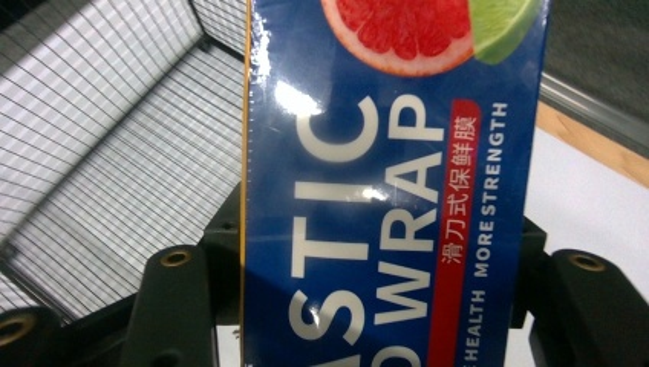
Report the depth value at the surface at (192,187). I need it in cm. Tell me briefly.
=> That's 34.6 cm.
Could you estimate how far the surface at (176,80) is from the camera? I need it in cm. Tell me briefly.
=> It's about 38.5 cm away.
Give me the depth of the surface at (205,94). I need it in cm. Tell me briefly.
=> 38.0 cm.
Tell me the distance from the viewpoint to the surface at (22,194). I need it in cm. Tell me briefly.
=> It's about 32.6 cm away.
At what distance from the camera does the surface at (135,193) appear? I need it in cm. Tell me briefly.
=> Depth: 34.4 cm.
